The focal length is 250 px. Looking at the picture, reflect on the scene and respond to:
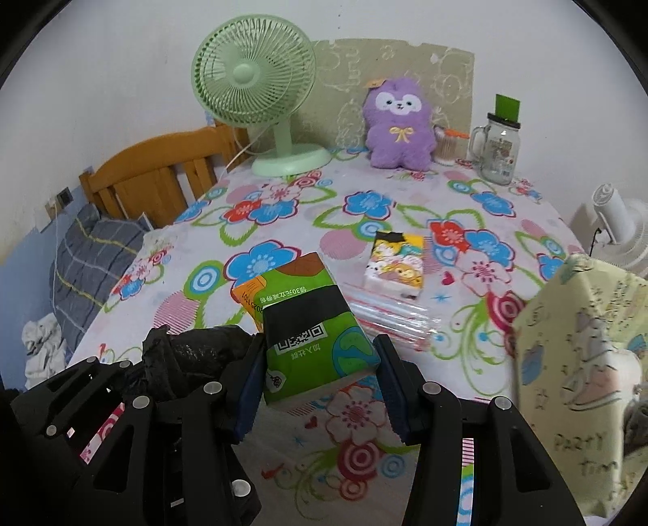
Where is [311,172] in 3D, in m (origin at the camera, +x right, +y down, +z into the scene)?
(-0.020, -0.200, 0.446)

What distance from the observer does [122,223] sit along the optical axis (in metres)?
0.71

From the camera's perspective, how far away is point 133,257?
64.5cm

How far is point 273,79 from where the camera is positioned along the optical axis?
286 millimetres

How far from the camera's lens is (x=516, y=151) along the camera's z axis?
0.32m

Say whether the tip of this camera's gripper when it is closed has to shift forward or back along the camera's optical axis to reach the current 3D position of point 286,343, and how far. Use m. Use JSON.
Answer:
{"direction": "back", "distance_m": 0.027}

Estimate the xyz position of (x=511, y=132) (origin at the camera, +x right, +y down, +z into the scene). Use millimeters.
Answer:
(352, -270, 302)

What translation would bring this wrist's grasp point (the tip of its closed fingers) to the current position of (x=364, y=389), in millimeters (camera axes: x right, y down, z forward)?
(29, 42, 32)

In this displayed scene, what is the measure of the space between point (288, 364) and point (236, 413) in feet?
0.11

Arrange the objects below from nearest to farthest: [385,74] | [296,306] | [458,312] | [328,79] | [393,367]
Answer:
[393,367]
[296,306]
[458,312]
[385,74]
[328,79]

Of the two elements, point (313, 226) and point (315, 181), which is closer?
point (313, 226)

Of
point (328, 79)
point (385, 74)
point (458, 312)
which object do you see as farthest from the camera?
point (328, 79)

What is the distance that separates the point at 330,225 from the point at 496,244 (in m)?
0.22

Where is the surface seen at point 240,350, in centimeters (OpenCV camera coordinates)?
(-4.0, 3.6, 11.4)

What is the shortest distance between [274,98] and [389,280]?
33.4 cm

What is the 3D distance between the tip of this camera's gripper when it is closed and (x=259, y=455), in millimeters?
92

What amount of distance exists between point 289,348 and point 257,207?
0.31 metres

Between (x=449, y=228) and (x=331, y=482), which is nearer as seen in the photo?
(x=331, y=482)

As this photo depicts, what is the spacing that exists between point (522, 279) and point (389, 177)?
28.3 cm

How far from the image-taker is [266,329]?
0.11m

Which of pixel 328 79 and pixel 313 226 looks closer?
pixel 313 226

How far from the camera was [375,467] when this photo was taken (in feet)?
0.40

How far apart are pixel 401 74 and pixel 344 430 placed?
0.62 metres

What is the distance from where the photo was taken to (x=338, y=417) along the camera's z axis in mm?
148

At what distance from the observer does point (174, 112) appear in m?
0.52

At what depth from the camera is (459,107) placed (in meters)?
0.41

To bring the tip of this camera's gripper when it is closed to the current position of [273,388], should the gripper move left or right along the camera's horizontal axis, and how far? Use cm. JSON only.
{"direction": "left", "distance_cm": 2.1}
